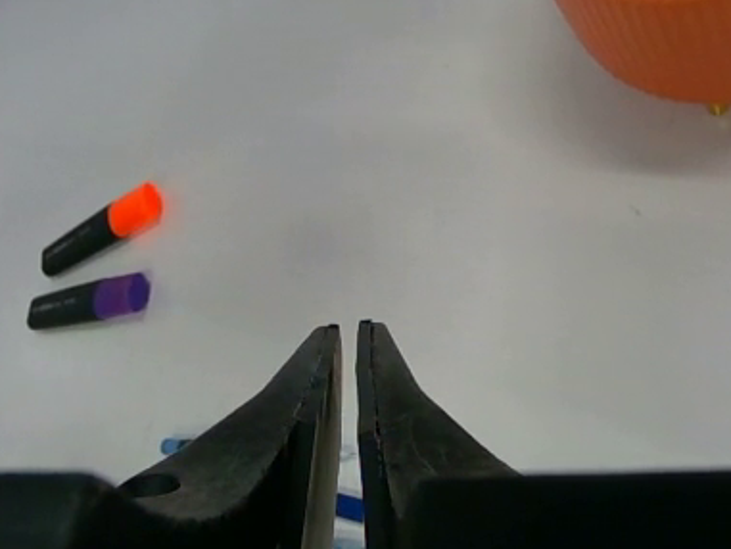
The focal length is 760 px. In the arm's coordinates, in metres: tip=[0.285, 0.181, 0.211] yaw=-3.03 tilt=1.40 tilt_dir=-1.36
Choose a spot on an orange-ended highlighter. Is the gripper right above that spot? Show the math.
Orange-ended highlighter: at (131, 214)
Going straight down, the gripper lands at: (615, 491)
Error right in the image ≈ -0.270 m
Error up in the image ≈ 0.195 m
Image right, in the arm's axes = (cos(yaw), sin(yaw)) = (cos(-3.03), sin(-3.03)) = (-0.994, -0.111)
Image up, in the arm's axes = (-sin(yaw), cos(yaw)) = (0.111, -0.994)
Move = error right × image right + error up × image up = -0.270 × (-0.994, -0.111) + 0.195 × (0.111, -0.994) = (0.290, -0.164) m
Target = tip + move = (0.285, 0.181) + (0.290, -0.164) = (0.575, 0.017) m
Distance to move = √(0.290² + (-0.164)²) = 0.333 m
Lined up (within 0.02 m)? 0.333 ≥ 0.02, so no
